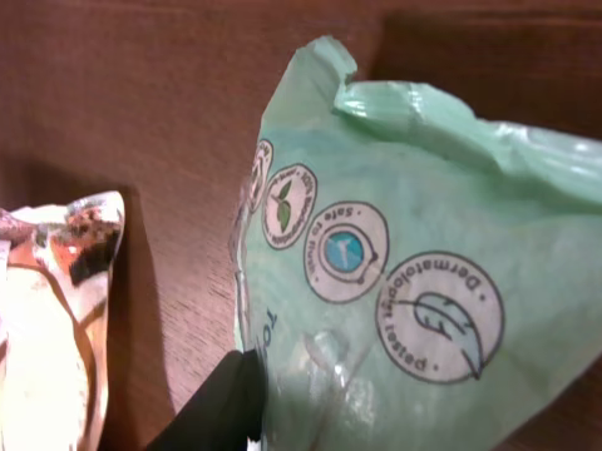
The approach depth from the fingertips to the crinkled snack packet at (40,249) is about 9 centimetres.
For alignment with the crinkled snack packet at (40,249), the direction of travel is left.
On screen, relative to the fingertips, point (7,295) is higher.
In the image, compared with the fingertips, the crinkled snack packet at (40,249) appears higher.
